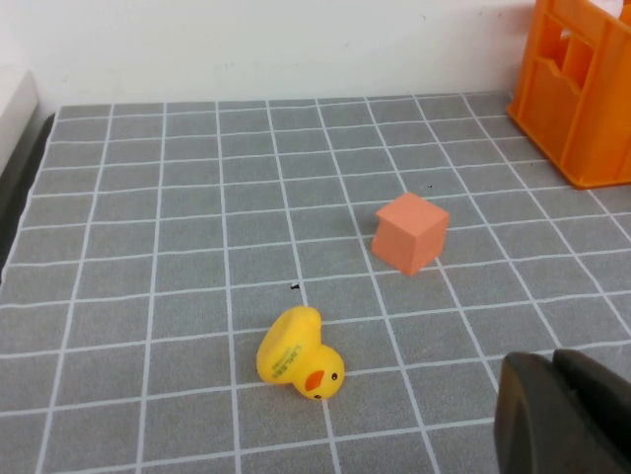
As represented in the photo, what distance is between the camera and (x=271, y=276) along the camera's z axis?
422mm

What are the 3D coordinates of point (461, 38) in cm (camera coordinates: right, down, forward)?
(15.4, -21.4, 62.0)

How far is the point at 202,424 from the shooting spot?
330 mm

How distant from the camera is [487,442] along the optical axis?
1.065ft

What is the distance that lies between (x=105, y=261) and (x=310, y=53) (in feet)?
1.03

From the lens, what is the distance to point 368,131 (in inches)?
23.04

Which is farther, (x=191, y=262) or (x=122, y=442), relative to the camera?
(x=191, y=262)

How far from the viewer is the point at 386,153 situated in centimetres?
55.5

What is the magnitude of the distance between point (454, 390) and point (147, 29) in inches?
17.60

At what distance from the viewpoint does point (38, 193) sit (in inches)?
19.55

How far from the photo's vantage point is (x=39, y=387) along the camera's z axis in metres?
0.35

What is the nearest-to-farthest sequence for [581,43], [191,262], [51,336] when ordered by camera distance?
[51,336] < [191,262] < [581,43]

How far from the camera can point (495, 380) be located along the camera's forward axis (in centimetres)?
35.6

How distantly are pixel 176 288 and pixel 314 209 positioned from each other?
0.438 ft

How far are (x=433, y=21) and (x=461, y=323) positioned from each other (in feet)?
1.15

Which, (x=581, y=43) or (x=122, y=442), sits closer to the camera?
(x=122, y=442)

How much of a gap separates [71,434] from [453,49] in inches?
20.16

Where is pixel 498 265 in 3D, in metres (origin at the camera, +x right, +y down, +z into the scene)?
(0.135, 0.014, 0.436)

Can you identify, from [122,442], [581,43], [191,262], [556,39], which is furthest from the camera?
[556,39]

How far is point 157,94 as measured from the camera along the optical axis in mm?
625

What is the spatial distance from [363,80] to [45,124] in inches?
12.85

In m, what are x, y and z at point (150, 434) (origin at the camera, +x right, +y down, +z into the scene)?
(-0.088, 0.102, 0.324)

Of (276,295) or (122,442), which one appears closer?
(122,442)
